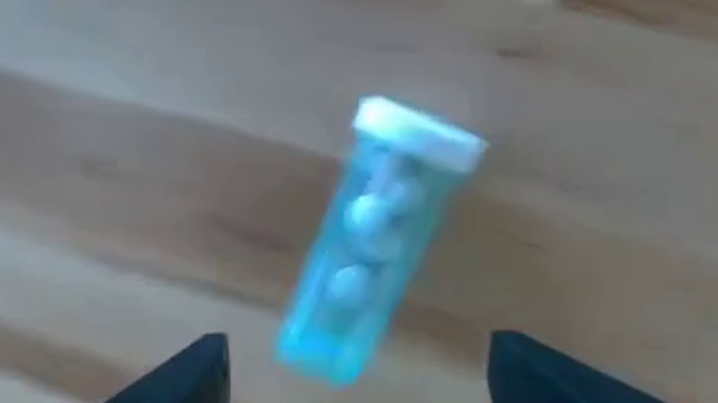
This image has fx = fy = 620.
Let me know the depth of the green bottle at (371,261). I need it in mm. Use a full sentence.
The camera sees the green bottle at (371,261) at a depth of 155 mm.
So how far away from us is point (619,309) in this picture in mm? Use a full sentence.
From where the picture was taken, point (619,309) is about 149 mm away.
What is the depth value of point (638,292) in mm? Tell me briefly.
Looking through the camera, point (638,292) is about 148 mm away.
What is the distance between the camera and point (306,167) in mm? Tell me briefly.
Along the camera's viewing axis, point (306,167) is 154 mm out.
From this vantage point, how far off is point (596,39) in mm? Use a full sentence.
In this image, the depth of point (596,39) is roughly 143 mm.
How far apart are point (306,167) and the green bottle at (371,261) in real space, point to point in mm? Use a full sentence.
In the real scene, point (306,167) and the green bottle at (371,261) are separated by 28 mm, point to point.
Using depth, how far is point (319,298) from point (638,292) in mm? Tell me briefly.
Between point (319,298) and point (638,292), the distance is 76 mm.
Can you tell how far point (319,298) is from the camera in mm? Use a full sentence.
Relative to the camera, point (319,298) sits at a depth of 157 mm.
